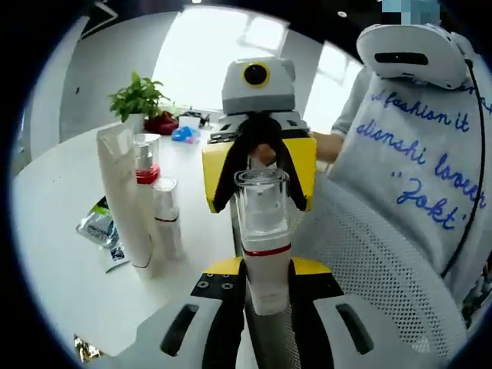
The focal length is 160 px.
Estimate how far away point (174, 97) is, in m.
1.683
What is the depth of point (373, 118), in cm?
16.4
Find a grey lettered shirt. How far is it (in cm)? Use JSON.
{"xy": [381, 155], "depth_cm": 14.8}
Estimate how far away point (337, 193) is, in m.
0.192
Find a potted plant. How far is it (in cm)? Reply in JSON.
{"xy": [135, 103], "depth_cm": 55.1}
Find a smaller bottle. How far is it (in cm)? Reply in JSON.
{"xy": [262, 187], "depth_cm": 8.2}
